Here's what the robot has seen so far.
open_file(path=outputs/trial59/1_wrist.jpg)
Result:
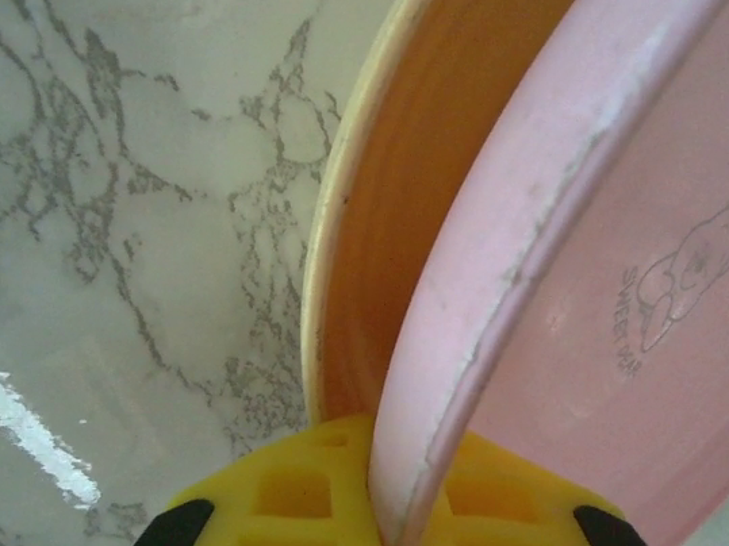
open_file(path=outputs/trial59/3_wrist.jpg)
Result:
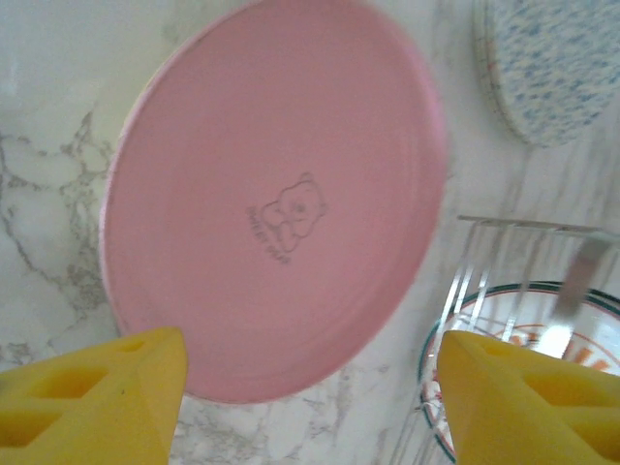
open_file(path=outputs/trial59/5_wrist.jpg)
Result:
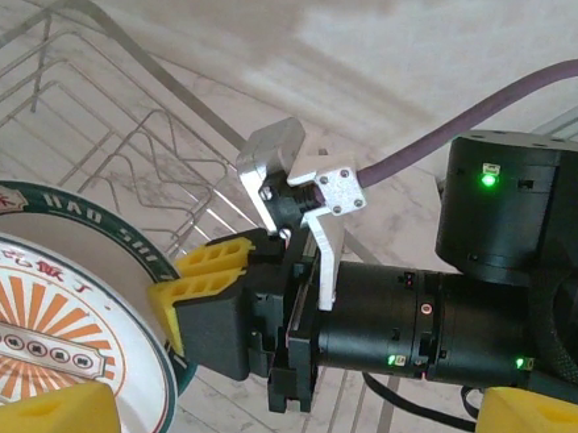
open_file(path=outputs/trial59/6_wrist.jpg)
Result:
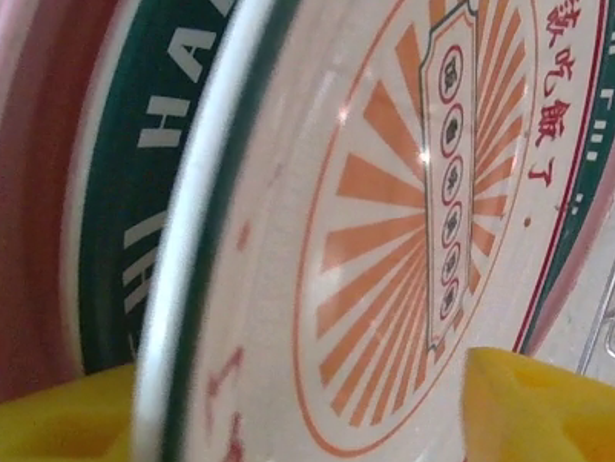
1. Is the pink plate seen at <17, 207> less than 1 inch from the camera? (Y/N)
N
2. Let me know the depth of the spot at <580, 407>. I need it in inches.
2.8 inches
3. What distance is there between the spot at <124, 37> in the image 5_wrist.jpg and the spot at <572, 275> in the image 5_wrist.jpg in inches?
19.4 inches
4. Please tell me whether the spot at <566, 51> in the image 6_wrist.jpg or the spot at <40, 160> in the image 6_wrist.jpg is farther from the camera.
The spot at <566, 51> in the image 6_wrist.jpg
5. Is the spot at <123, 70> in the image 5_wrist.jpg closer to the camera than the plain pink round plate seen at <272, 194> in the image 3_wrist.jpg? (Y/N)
N
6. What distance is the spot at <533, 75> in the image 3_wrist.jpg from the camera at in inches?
11.3 inches
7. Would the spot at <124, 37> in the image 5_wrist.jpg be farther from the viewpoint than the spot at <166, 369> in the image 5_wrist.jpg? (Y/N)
Y
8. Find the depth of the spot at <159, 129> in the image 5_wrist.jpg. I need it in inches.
21.3 inches
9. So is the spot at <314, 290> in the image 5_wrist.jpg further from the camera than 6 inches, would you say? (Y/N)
Y
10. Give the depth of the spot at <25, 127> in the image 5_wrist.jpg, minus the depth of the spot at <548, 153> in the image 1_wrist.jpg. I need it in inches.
15.7 inches
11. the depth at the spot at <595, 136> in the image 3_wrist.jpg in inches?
16.8 inches
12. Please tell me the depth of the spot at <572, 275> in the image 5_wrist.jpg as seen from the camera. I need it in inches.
8.4 inches
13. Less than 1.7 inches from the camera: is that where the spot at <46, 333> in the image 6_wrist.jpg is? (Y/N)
N
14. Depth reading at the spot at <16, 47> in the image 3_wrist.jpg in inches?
5.1 inches
